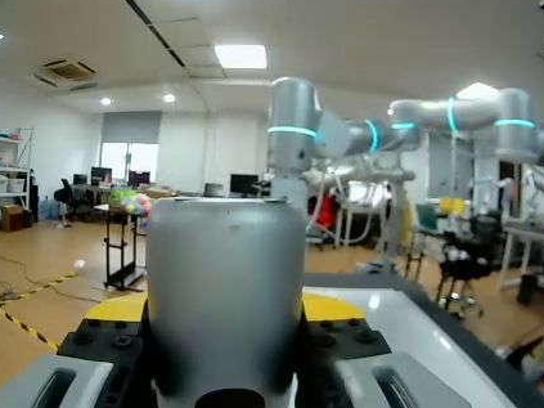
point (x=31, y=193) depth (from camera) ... 339.5 centimetres
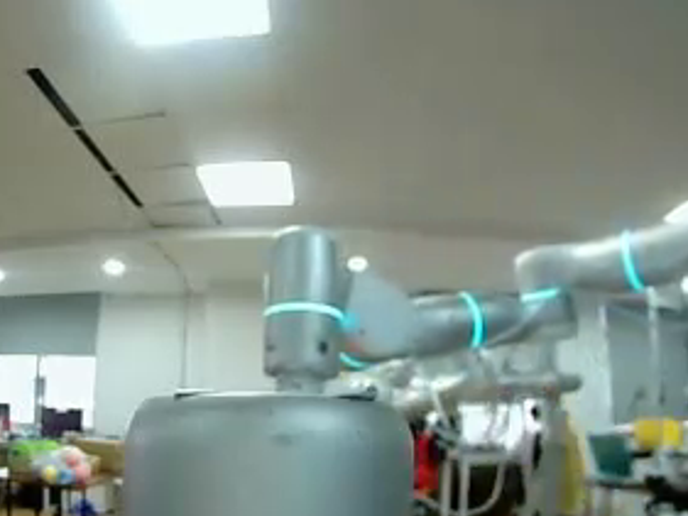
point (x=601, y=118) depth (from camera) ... 270.9 centimetres
